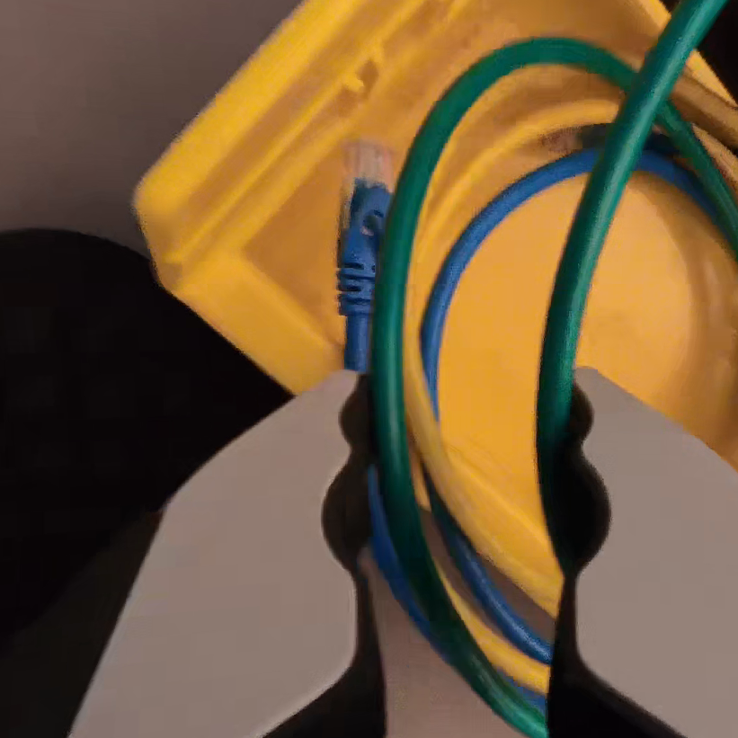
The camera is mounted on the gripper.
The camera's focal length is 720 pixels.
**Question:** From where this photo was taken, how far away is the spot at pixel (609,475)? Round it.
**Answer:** About 10cm from the camera.

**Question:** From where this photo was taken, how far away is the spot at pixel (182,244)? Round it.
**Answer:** About 14cm from the camera.

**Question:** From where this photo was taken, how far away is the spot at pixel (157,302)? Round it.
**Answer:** About 20cm from the camera.

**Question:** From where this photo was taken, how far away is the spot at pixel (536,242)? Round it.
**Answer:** About 22cm from the camera.

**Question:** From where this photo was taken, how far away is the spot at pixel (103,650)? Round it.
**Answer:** About 8cm from the camera.

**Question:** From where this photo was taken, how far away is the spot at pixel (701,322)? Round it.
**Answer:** About 23cm from the camera.

